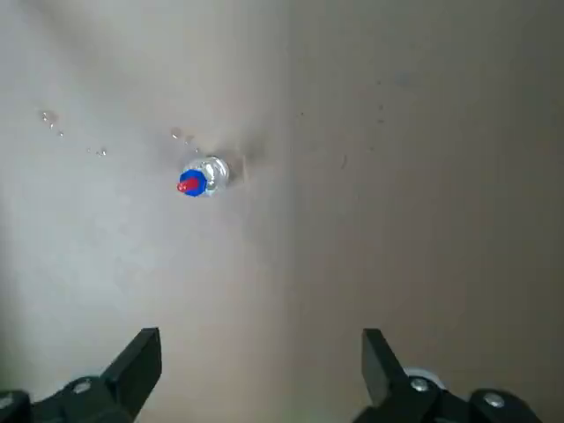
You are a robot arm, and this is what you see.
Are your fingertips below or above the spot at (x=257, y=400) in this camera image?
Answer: above
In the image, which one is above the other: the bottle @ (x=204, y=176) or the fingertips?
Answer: the bottle @ (x=204, y=176)
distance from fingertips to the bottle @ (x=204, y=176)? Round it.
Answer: approximately 33 cm
